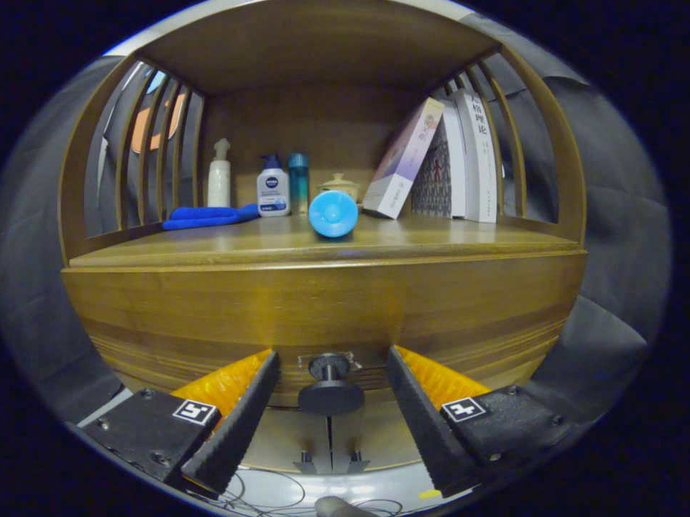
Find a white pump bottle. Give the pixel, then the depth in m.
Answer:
(219, 183), 0.378 m

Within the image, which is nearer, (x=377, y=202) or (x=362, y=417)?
(x=362, y=417)

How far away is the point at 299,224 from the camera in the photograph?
247mm

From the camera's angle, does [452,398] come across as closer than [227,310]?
Yes

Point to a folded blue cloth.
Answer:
[210,215]

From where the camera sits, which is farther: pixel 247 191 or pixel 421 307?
pixel 247 191

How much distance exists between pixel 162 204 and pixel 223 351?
1.056 feet

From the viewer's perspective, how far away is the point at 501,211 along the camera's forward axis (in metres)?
0.27

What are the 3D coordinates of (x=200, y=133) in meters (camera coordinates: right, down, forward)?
(-0.312, -0.323, 0.360)

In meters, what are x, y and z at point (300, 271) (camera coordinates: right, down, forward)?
(-0.022, 0.007, 0.113)

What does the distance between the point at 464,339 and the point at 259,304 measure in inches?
5.55

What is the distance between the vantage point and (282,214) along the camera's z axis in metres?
0.39

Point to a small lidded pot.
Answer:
[340,187]

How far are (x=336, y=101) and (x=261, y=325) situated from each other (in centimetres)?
51.0

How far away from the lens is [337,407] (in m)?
0.10

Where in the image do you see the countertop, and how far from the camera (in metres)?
[325, 248], 0.119 metres

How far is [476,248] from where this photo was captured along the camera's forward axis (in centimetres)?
12.6

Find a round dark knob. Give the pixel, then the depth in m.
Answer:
[330, 391], 0.098 m

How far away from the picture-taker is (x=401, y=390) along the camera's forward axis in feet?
0.33

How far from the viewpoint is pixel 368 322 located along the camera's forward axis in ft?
0.41

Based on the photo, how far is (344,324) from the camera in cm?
12.5

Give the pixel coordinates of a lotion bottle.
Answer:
(272,188)

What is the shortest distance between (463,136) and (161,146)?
48.4 centimetres
